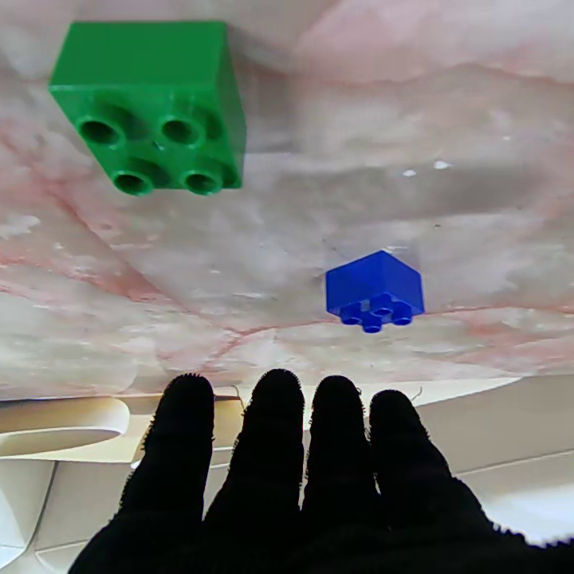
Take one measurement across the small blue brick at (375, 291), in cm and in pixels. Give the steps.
True size ≈ 4.4 cm
Edge pixels: (326, 305), (420, 280)
Size in pixels = √((420 - 326)² + (305 - 280)²) = 97 px
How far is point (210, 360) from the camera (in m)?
0.328
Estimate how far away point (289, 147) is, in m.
0.126
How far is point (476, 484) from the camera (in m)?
0.349
